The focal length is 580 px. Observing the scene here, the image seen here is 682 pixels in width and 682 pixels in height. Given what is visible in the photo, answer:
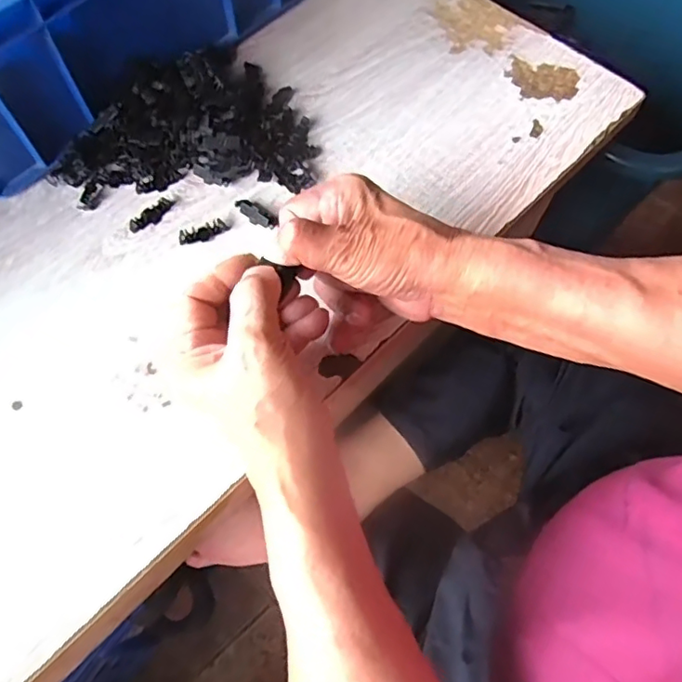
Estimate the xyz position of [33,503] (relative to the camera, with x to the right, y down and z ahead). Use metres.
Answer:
(-0.190, 0.100, 0.357)

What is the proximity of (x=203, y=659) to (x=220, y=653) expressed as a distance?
28 mm

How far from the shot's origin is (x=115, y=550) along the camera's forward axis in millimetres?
343

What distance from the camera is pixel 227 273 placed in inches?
13.08

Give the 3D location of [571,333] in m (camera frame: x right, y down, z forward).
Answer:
(0.130, -0.004, 0.325)

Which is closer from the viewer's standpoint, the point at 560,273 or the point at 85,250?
the point at 560,273

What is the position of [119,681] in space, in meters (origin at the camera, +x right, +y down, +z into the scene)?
(-0.350, 0.538, 0.910)

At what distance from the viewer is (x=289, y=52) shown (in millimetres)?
496

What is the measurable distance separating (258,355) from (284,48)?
33.7cm

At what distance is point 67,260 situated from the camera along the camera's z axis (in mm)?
416

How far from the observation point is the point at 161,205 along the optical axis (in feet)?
1.42

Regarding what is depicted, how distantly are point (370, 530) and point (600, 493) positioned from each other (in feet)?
0.89

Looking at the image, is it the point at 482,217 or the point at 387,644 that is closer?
the point at 387,644

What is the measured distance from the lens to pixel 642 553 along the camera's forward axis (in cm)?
29.7

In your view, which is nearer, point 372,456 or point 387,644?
point 387,644

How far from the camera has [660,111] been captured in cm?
83.6

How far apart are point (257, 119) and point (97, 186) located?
0.13m

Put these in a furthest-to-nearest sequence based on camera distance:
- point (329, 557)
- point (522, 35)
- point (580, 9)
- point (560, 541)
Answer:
point (580, 9) > point (522, 35) > point (560, 541) > point (329, 557)

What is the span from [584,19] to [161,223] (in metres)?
0.75

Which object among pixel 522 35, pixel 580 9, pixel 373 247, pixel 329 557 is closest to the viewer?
pixel 329 557

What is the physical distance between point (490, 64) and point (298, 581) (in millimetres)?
432

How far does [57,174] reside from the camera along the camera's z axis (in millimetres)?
442

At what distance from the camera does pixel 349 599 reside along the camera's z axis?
0.29 m
